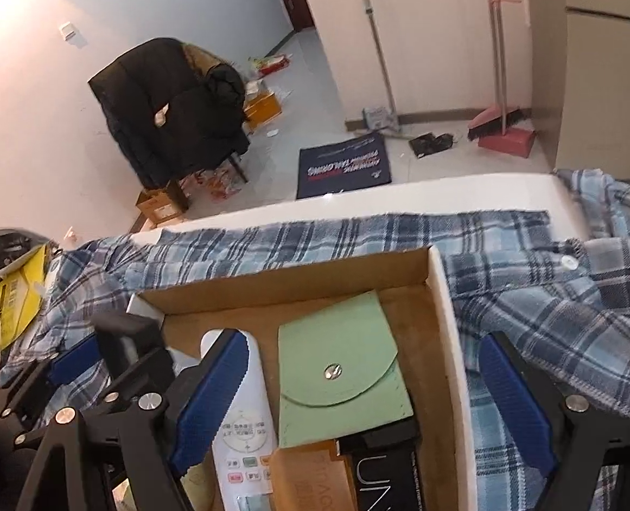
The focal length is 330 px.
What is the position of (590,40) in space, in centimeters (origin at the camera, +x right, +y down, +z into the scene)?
(77.8, -63.3, 56.1)

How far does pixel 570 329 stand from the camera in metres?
0.138

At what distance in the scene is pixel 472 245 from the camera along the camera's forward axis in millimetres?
212

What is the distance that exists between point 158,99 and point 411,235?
1.327m

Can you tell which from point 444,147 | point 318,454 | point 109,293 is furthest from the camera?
point 444,147

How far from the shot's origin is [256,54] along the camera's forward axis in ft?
9.546

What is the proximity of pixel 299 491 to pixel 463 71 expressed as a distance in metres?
1.554

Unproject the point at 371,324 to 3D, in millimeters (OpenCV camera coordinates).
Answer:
(32, 39, 186)

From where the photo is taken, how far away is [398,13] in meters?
1.073

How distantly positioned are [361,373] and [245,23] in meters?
3.515

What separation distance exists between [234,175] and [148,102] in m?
0.646

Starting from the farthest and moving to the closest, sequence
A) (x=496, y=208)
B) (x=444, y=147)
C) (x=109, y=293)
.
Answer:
(x=444, y=147) > (x=109, y=293) > (x=496, y=208)

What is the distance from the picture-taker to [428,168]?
1309 millimetres

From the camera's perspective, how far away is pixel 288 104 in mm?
2142

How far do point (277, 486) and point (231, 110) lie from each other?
55.16 inches

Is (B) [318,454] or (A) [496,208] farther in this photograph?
(A) [496,208]

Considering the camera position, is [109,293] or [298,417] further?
[109,293]

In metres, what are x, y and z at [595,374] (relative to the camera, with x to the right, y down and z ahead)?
(0.136, 0.062, 0.114)

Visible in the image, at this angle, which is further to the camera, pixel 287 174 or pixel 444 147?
pixel 287 174

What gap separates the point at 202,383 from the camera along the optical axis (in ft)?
0.279

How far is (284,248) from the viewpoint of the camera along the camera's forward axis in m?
0.282

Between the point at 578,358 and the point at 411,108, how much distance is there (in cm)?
155.8

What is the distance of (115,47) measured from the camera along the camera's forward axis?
1.500 meters
